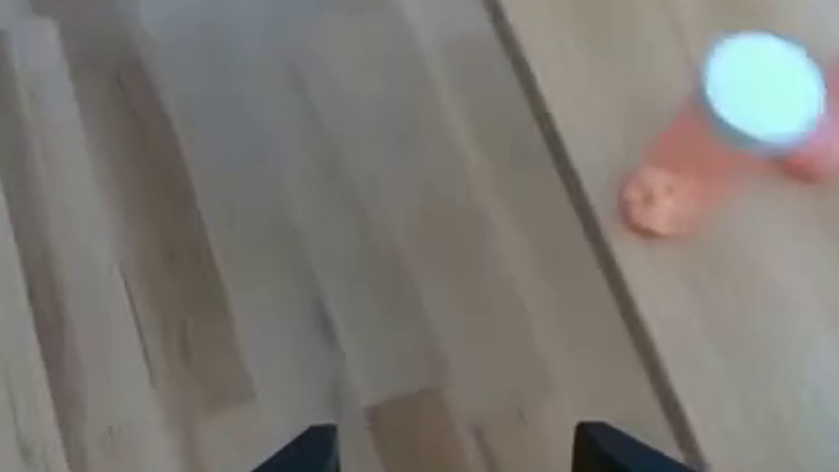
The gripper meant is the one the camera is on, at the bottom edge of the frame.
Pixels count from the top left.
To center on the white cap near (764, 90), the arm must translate right.
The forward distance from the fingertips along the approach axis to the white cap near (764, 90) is 69 mm.
